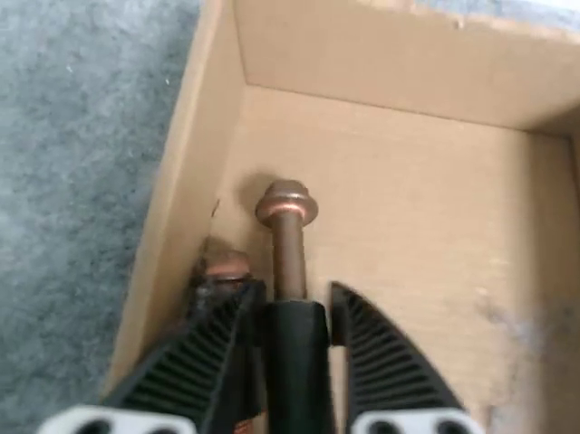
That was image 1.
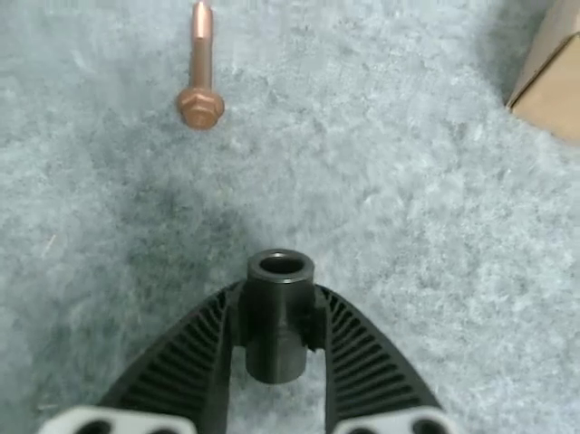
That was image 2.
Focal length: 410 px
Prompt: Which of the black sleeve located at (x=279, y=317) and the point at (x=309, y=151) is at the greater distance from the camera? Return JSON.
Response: {"estimate": "point at (x=309, y=151)"}

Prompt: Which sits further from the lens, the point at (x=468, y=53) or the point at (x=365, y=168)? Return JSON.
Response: {"estimate": "point at (x=468, y=53)"}

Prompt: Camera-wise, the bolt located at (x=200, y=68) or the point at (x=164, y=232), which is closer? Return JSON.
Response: {"estimate": "point at (x=164, y=232)"}

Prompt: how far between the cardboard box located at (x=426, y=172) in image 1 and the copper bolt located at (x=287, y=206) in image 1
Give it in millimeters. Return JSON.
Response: {"estimate_mm": 61}

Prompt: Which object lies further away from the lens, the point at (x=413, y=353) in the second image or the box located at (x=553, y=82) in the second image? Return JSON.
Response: {"estimate": "box located at (x=553, y=82) in the second image"}

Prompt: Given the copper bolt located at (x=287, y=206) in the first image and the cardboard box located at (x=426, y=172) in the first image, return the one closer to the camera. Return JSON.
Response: {"estimate": "copper bolt"}

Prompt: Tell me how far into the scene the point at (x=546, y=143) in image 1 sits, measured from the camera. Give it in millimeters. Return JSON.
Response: {"estimate_mm": 165}

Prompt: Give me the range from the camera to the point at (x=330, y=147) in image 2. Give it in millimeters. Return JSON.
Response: {"estimate_mm": 190}

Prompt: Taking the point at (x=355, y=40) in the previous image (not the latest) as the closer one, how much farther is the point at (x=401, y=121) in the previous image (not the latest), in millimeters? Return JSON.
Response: {"estimate_mm": 27}

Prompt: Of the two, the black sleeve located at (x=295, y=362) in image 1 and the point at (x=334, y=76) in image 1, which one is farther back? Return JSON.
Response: {"estimate": "point at (x=334, y=76) in image 1"}

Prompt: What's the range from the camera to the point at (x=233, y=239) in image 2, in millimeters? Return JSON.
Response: {"estimate_mm": 166}

